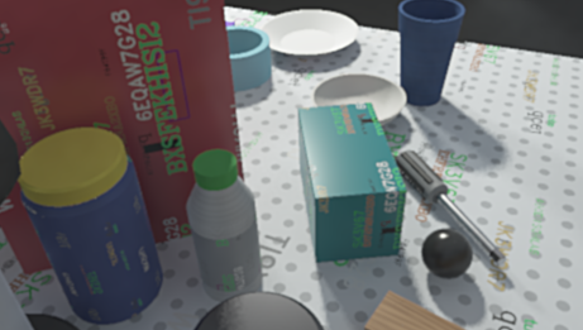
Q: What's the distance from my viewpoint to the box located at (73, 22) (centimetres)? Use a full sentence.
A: In camera coordinates, the box located at (73, 22) has a depth of 33.8 cm.
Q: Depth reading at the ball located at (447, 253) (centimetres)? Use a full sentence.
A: Measured from the camera, the ball located at (447, 253) is 41.4 cm away.
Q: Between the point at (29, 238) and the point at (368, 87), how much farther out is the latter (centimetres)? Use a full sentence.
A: With the point at (29, 238) set to zero depth, the point at (368, 87) sits at 21.3 cm.
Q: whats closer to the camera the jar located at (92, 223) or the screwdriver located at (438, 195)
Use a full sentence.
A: In the comparison between the jar located at (92, 223) and the screwdriver located at (438, 195), the closer to the camera is the jar.
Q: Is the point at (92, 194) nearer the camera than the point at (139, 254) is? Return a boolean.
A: True
